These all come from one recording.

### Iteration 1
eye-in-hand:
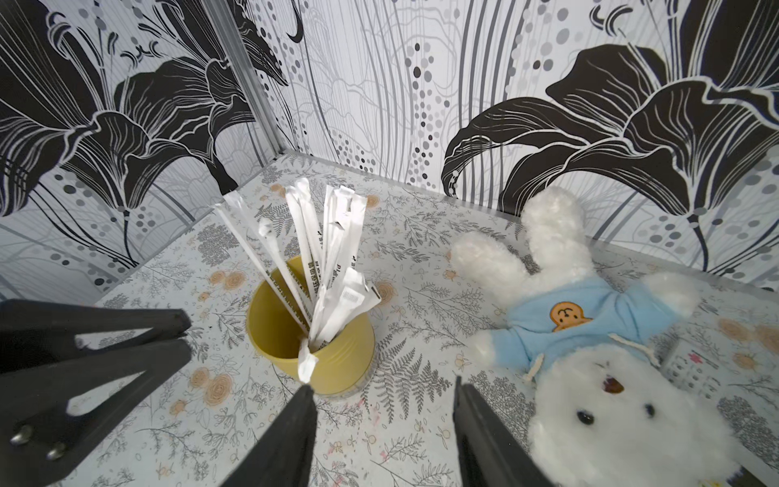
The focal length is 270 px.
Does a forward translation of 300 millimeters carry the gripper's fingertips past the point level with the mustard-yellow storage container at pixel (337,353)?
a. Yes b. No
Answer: a
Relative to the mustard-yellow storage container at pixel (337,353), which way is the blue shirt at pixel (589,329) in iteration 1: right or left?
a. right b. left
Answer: a

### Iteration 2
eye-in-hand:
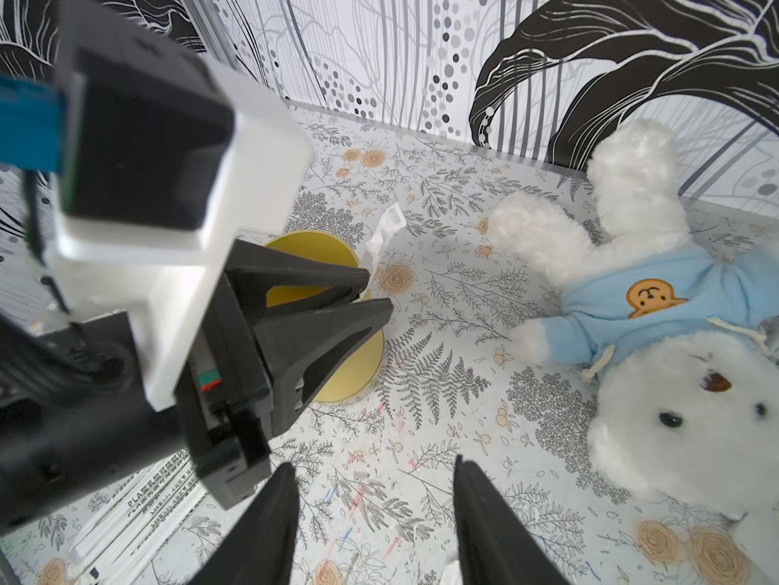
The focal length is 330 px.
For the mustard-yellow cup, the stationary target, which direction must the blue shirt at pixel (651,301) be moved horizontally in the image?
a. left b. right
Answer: a
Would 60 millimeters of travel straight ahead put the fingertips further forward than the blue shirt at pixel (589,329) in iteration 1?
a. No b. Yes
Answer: a
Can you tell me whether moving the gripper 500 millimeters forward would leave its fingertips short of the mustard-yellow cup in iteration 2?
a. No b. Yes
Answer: a
